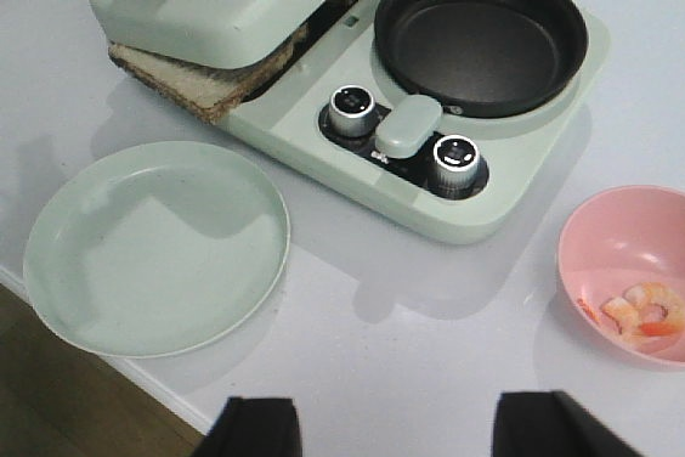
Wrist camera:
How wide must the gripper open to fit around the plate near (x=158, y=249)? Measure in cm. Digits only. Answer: 18.1
